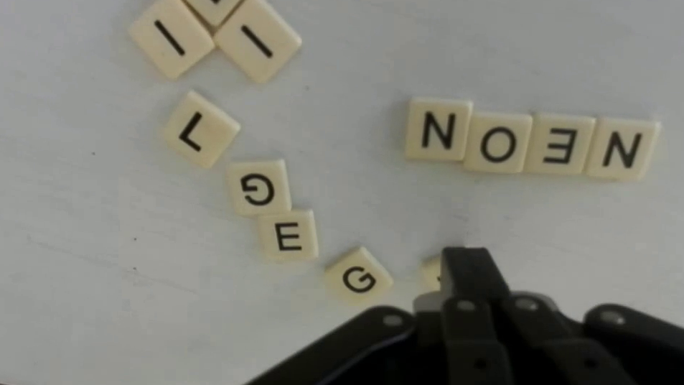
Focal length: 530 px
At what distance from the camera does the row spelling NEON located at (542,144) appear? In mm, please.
The camera is 160 mm from the row spelling NEON located at (542,144).
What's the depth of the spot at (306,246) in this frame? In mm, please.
184 mm from the camera.
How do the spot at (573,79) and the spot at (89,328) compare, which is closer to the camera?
Should be the spot at (573,79).
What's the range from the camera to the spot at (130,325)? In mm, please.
That's 211 mm.
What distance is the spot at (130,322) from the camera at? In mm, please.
Estimated at 210 mm.
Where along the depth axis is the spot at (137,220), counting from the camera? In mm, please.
I'd say 188 mm.
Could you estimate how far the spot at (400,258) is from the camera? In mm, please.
Looks like 186 mm.
